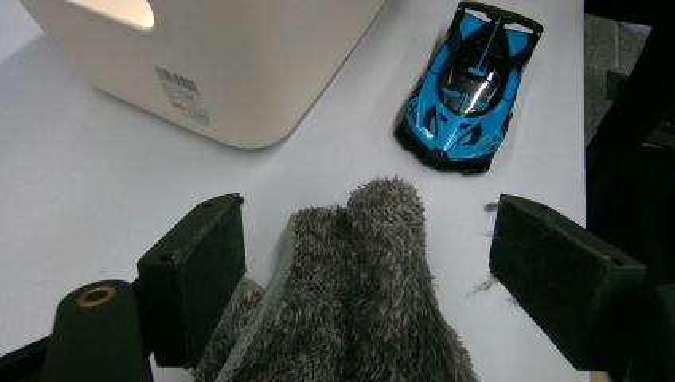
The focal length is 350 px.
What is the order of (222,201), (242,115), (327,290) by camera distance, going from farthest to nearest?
(242,115) > (327,290) > (222,201)

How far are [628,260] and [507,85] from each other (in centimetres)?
20.7

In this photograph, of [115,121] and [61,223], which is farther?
[115,121]

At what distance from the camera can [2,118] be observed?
0.773ft

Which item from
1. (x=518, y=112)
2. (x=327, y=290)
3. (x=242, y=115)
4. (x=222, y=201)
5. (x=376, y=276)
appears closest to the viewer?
(x=222, y=201)

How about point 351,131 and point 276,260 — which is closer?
point 276,260

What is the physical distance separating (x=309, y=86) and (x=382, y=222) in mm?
120

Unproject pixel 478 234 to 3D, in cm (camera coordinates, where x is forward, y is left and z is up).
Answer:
(21.1, -8.6, -2.7)

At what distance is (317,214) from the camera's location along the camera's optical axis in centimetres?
18.3

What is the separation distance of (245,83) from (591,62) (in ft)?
5.73

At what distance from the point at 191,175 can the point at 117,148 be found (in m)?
0.06

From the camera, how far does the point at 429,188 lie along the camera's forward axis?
0.740ft

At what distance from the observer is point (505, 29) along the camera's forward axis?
0.862ft

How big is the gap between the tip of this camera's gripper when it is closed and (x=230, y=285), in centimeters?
4.7

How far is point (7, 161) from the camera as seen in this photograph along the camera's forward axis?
0.717 ft

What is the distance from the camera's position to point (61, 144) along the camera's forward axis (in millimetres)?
228

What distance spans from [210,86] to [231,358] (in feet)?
0.42

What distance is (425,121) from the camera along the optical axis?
0.750ft

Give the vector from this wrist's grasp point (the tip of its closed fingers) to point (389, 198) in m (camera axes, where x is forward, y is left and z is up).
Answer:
(0.035, -0.012, 0.005)

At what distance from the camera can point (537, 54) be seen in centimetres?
30.0

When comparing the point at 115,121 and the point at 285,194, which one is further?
the point at 115,121

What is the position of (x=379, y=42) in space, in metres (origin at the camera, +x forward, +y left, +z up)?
(0.297, -0.036, 0.129)

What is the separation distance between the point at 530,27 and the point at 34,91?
37.5 centimetres

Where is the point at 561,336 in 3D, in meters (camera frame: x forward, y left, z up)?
(0.075, -0.049, -0.032)

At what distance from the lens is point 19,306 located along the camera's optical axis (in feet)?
0.58

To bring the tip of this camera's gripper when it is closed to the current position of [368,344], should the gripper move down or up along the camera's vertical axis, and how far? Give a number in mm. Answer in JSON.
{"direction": "down", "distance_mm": 48}

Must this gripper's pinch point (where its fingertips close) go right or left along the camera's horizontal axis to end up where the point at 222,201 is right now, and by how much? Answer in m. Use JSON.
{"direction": "left", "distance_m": 0.042}
